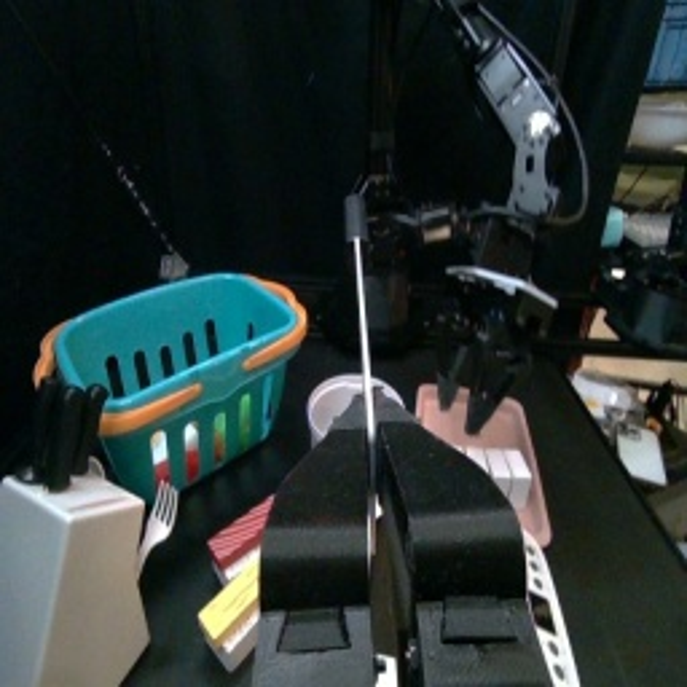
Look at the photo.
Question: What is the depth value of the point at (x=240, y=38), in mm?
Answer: Its depth is about 815 millimeters.

